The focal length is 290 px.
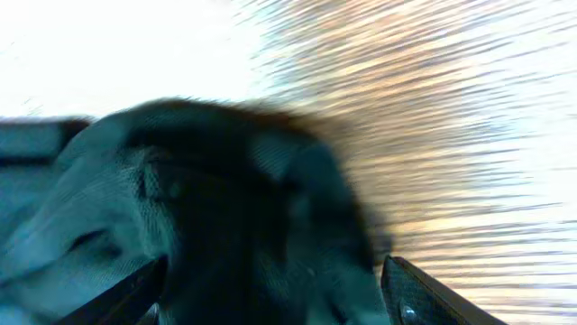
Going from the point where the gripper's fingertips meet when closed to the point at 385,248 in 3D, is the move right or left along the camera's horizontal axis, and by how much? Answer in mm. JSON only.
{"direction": "right", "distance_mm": 33}

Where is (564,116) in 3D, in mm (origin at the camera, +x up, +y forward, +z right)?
(10, 62, 60)

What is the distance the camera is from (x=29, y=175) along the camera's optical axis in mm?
128

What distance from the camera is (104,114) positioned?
10.4 cm

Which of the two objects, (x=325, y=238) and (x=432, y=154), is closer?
(x=432, y=154)

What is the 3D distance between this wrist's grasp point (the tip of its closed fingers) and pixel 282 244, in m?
0.008

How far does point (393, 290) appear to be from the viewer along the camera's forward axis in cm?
8.7

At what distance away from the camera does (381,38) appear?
6.5 cm

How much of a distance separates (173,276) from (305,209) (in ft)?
0.148

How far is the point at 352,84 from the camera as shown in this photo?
7.2cm

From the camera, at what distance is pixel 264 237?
0.319 ft

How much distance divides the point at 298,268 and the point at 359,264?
2.1 cm

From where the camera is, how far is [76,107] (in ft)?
0.352

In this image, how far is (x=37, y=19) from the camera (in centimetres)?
9.1

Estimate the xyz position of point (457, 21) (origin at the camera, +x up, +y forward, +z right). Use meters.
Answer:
(0.028, 0.059, 0.035)

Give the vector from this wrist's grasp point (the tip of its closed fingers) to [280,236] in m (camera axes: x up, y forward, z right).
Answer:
(0.010, 0.003, -0.001)

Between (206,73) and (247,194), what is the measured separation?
39 millimetres

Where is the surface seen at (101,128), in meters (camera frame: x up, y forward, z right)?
(0.011, 0.101, -0.064)

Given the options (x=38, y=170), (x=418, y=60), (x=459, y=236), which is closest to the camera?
(x=418, y=60)

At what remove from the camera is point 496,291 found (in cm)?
9.2

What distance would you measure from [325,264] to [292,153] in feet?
0.137

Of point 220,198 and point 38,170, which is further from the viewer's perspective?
point 38,170

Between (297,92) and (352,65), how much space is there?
16 millimetres

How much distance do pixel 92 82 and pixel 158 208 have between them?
0.050 m

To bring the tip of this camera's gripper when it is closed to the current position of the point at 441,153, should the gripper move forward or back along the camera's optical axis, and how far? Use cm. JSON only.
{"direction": "back", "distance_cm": 2.1}

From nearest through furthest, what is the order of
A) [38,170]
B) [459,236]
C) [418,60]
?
[418,60]
[459,236]
[38,170]
